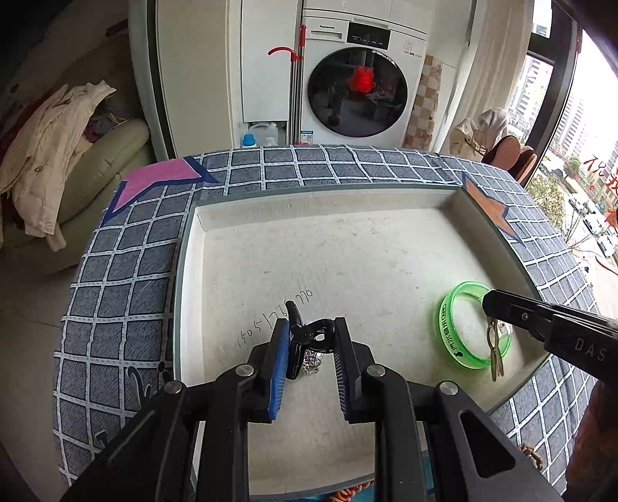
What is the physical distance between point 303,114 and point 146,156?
745 millimetres

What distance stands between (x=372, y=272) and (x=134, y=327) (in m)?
0.201

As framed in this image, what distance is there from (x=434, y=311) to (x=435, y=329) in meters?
0.016

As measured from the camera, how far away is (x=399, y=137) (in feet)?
3.683

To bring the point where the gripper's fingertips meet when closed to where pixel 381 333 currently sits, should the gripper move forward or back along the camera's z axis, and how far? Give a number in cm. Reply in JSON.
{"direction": "forward", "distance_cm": 2.8}

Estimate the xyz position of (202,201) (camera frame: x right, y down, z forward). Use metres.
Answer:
(-0.094, -0.054, 0.187)

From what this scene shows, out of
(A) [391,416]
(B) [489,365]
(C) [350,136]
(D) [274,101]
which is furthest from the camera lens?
(C) [350,136]

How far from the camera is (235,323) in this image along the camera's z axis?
156 mm

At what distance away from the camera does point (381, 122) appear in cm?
103.3

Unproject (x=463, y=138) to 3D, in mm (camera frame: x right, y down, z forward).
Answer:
(646, -535, 761)

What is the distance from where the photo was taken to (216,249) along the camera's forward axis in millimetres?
194

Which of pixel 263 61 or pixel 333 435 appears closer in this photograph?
pixel 333 435

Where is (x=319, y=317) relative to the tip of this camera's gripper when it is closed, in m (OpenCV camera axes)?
(0.006, 0.002, 0.033)

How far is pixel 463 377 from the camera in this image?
0.452ft

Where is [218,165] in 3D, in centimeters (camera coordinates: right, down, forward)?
(-12.2, -13.0, 27.7)

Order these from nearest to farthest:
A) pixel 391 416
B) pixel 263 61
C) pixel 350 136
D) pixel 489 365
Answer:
pixel 391 416, pixel 489 365, pixel 263 61, pixel 350 136

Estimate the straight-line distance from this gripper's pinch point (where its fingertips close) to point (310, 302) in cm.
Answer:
4.0

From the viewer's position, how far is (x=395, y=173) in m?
0.298

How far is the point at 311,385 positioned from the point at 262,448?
52 millimetres

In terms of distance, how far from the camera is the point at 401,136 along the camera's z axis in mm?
1121

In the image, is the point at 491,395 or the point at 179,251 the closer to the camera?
the point at 491,395

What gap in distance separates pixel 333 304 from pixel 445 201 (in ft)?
0.639

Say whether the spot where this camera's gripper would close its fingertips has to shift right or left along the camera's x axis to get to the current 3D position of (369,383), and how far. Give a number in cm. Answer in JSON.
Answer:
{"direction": "right", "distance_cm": 2.0}

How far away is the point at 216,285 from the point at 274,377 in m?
0.121

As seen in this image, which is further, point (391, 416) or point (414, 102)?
point (414, 102)

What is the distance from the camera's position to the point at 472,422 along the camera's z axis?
0.047 m

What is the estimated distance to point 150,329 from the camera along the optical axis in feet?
0.483
